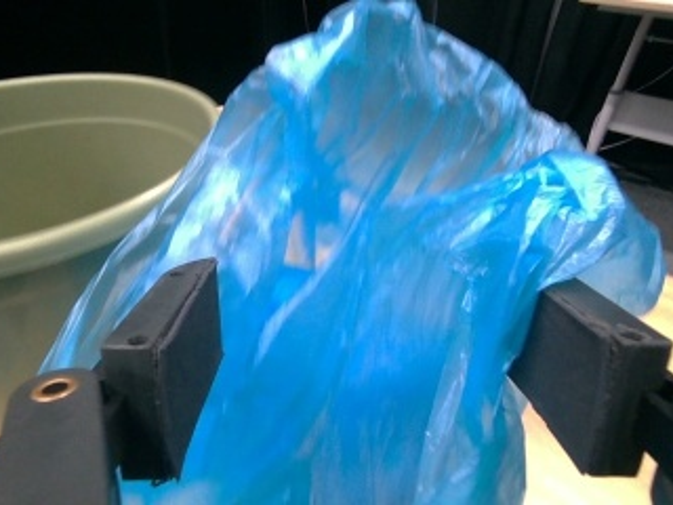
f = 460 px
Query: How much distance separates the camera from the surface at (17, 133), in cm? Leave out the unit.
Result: 31.6
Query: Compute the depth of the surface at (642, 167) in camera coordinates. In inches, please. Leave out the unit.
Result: 77.8
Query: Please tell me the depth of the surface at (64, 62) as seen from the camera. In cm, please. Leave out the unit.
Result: 126.7
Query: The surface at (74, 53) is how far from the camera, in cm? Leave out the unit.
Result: 128.1
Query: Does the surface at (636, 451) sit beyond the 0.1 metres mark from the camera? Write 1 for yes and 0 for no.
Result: 0
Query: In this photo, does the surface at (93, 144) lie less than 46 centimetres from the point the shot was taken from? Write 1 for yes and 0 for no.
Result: 1
